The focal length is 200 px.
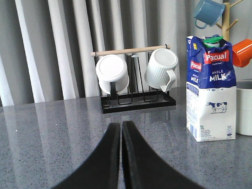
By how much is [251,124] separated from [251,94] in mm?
63

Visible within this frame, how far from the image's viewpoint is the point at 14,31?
0.719m

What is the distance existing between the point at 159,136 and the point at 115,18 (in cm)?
46.6

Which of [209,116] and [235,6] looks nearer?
[209,116]

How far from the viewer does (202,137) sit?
0.404 m

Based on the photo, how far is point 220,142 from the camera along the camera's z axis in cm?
40.1

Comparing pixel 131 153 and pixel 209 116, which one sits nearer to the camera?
pixel 131 153

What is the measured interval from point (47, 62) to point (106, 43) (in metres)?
0.229

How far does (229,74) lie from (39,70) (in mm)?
617

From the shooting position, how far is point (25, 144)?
0.455m

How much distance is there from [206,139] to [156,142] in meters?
0.099

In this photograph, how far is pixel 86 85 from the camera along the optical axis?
2.569 feet

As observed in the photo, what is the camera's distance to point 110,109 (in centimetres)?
59.5

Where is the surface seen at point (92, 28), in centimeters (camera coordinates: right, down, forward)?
(-12.4, -24.2, 74.3)

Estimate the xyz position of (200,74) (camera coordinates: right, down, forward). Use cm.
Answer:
(13.8, -3.8, 37.7)

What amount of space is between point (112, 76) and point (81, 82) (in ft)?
0.980

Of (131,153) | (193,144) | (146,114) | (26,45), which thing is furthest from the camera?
(26,45)

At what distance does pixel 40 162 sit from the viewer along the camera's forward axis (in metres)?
0.385

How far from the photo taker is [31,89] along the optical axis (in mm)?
796

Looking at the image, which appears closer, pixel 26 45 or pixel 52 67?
pixel 26 45

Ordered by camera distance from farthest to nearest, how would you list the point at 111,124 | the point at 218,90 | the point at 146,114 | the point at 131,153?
the point at 146,114 → the point at 218,90 → the point at 111,124 → the point at 131,153

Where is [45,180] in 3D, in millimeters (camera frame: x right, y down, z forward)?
(-129, 136, 335)

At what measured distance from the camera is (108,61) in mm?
555
